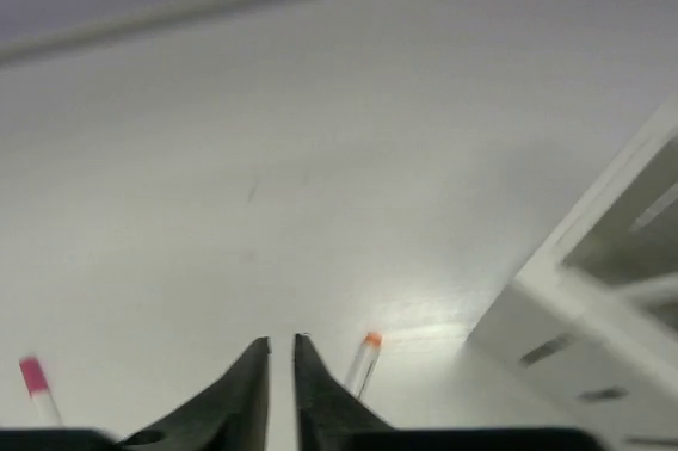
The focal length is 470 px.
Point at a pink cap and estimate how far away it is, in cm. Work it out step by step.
Location: (35, 378)
Edges: (27, 357), (39, 391)
Size in pixels = √((39 - 27)² + (391 - 357)²) = 36 px
True size ≈ 2.9 cm
Depth = focal length × true size / size in pixels = 470 × 2.9 / 36 = 37.9 cm
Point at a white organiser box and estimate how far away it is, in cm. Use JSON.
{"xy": [584, 325], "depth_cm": 18.0}
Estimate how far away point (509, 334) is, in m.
0.243
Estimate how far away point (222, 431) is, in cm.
7.7
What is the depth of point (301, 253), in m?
0.351
